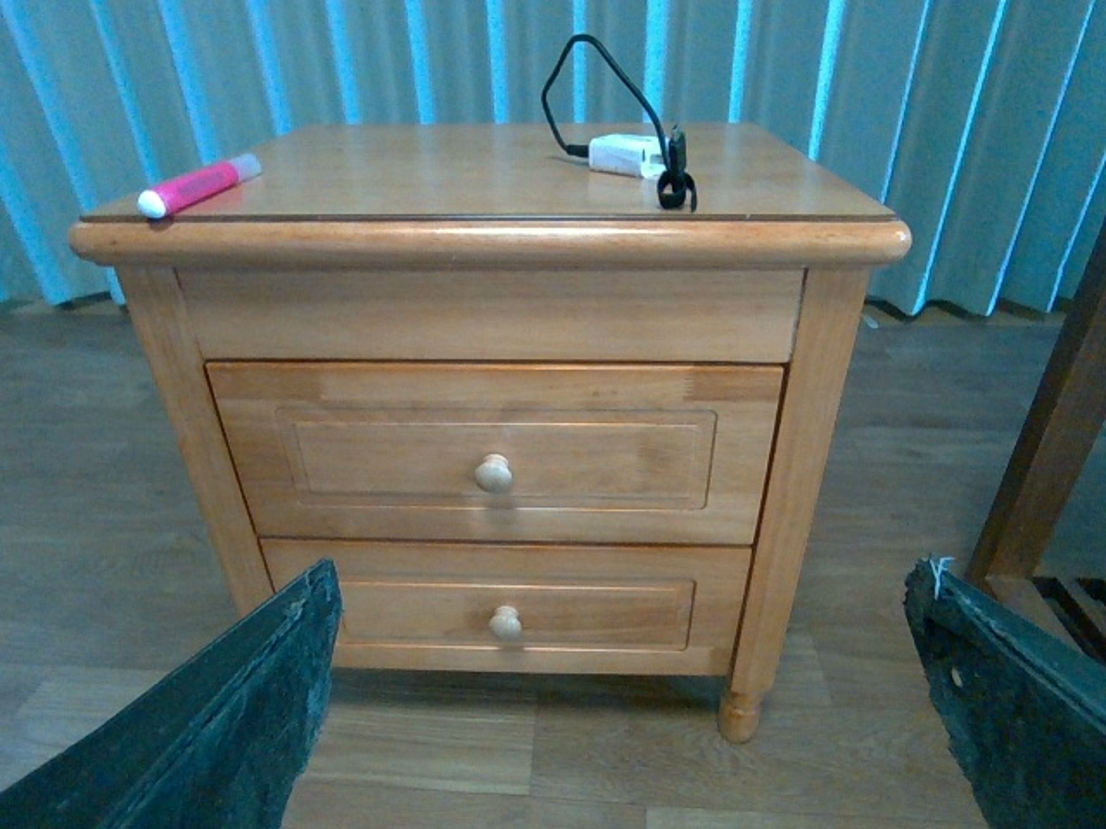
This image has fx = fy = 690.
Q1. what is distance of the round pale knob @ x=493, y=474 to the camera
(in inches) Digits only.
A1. 18.1

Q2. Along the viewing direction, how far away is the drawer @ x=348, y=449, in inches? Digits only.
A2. 18.5

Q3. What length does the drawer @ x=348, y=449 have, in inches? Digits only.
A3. 14.5

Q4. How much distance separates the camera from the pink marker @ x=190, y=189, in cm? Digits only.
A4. 41.7

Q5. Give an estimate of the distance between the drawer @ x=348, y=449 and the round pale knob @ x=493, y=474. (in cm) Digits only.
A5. 10.2

